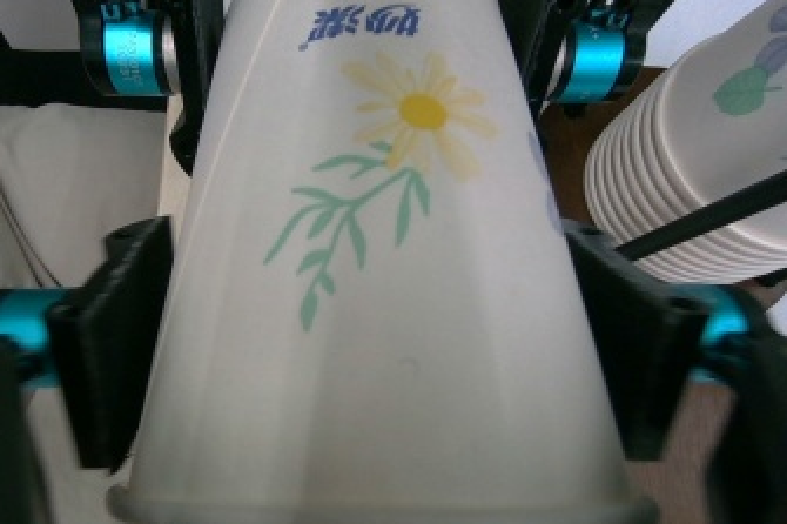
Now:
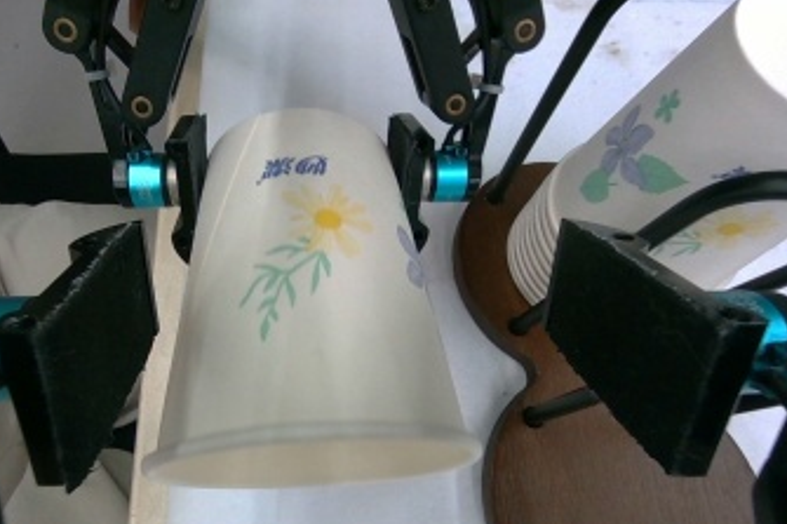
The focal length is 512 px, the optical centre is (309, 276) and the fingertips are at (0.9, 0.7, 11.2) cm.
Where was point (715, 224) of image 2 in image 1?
out of view
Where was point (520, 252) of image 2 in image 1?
[604, 181]
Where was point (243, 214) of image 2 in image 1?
[276, 100]
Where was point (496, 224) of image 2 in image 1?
[573, 143]
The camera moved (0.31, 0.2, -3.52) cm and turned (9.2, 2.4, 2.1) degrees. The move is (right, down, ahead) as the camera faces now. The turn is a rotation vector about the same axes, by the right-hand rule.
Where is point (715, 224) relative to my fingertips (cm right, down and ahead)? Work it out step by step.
Same point in image 1: out of view, so can't triangulate
Depth ≈ 14.2 cm
Right of the camera ≈ 11.4 cm
Down from the camera ≈ -1.5 cm
From the fingertips = (right, down, depth) - fingertips = (11.4, -1.5, 14.2) - (0.9, 0.7, 11.2) = (10.5, -2.2, 3.0) cm
Between the fingers? no
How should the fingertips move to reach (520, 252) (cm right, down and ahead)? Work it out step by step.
Same point in image 1: (604, 181)
Lens distortion: small
With the camera's turn undone = (604, 181) rotated by (-9.2, -2.4, -2.1) degrees = (569, 256)
Shift in x = 569 - 520 = 49 px
Pixels from centre = 569 - 309 = 260 px
Depth = (focal length · move right - pixels from centre · move ahead) / shift = (512 · 0.31 - 260 · (-3.52)) / 49 = (158.72 - (-915.2)) / 49 = 1073.92 / 49 = 21.9 cm
Right of the camera = (x - centre x) · depth / focal length = (520 - 309) · 21.9 / 512 = 9.0 cm
Down from the camera = (y - centre y) · depth / focal length = (252 - 276) · 21.9 / 512 = -1.0 cm
From the fingertips = (right, down, depth) - fingertips = (9.0, -1.0, 21.9) - (0.9, 0.7, 11.2) = (8.1, -1.7, 10.7) cm
Between the fingers? no
